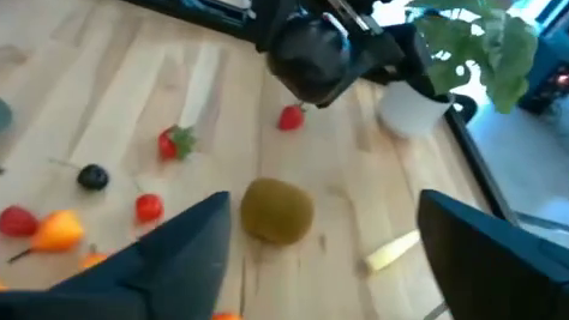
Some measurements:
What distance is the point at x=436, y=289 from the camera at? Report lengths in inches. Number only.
16.6

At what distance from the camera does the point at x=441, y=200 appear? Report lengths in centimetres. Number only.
9.6

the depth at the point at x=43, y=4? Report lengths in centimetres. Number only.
52.2

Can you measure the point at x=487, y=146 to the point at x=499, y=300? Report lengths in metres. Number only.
2.819

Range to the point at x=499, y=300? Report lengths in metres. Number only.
0.072

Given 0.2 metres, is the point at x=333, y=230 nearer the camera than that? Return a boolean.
False

